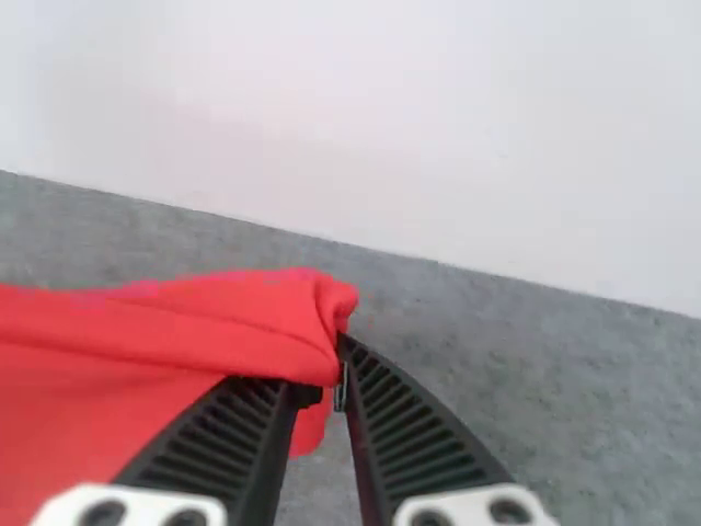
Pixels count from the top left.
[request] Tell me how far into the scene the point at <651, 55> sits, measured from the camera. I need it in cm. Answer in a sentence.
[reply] The point at <651, 55> has a depth from the camera of 29.7 centimeters.
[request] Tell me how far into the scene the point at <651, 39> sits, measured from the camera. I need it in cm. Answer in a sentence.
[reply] The point at <651, 39> has a depth from the camera of 29.0 centimeters.
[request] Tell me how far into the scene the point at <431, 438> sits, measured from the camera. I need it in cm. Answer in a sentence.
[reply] The point at <431, 438> has a depth from the camera of 9.4 centimeters.
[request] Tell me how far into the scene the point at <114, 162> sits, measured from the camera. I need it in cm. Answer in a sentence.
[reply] The point at <114, 162> has a depth from the camera of 39.6 centimeters.
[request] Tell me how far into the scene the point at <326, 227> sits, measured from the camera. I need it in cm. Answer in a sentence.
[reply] The point at <326, 227> has a depth from the camera of 41.9 centimeters.
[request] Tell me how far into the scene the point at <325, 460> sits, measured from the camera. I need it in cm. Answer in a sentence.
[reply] The point at <325, 460> has a depth from the camera of 32.4 centimeters.
